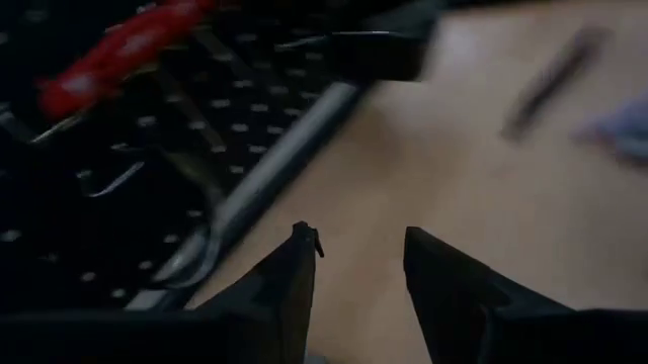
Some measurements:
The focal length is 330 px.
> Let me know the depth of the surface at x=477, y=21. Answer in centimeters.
45.7cm from the camera.
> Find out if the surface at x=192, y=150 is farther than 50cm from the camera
no
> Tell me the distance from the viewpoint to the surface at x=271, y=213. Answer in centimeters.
Close to 37.3cm.
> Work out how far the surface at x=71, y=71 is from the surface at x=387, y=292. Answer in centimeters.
Approximately 27.9cm.
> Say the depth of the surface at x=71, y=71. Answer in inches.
Approximately 8.9in.
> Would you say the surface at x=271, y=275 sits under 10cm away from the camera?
yes
